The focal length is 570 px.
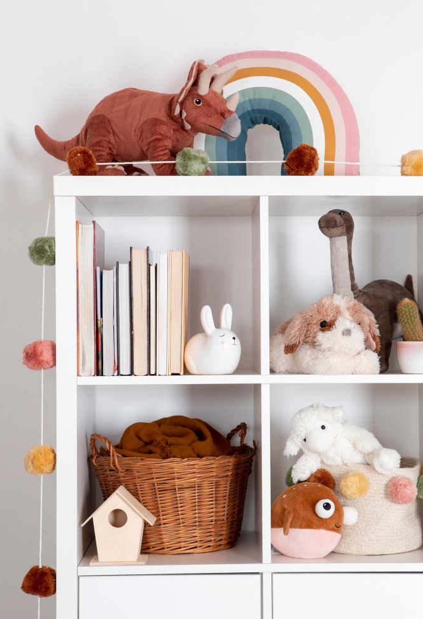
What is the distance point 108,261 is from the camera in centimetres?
140

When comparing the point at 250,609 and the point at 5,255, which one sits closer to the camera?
the point at 250,609

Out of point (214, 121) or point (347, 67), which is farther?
point (347, 67)

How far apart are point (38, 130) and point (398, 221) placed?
89cm

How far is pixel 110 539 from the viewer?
1.10 meters

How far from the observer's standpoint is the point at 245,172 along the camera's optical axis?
1358 mm

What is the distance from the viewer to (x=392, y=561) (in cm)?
110

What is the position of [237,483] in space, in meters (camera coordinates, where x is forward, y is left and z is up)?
(1.19, -0.05, -0.36)

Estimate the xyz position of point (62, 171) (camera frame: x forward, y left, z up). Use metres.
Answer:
(1.42, 0.37, 0.34)

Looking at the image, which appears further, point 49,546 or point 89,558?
point 49,546

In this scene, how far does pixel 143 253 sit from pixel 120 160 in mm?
252

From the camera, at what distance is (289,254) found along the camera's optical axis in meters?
1.41

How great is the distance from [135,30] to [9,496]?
120 centimetres

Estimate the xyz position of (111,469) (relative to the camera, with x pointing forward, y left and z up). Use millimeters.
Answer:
(1160, 205, -326)

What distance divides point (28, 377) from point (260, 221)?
711 mm

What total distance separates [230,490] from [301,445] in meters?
0.18

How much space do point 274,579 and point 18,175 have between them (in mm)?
1095

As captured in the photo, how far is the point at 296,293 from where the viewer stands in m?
1.41

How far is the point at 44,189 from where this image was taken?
1422mm

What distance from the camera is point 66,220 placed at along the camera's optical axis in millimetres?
1102

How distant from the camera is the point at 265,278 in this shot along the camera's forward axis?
3.67 ft
